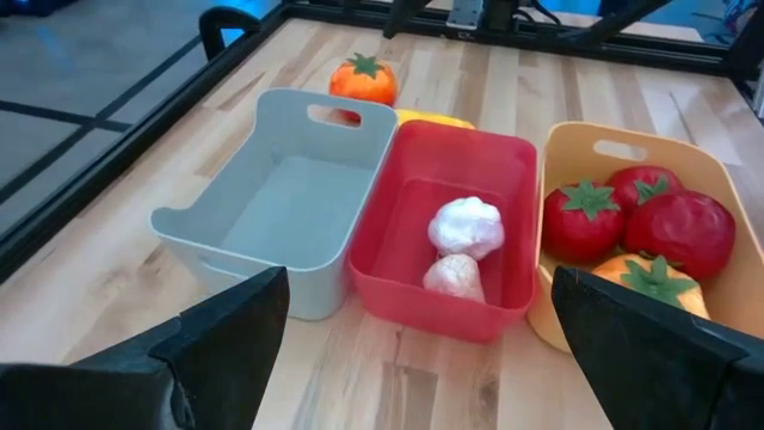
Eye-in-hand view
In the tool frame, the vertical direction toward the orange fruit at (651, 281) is down.
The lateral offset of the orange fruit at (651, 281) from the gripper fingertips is 0.17 m right.
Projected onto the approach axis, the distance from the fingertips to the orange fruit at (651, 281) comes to 0.13 m.
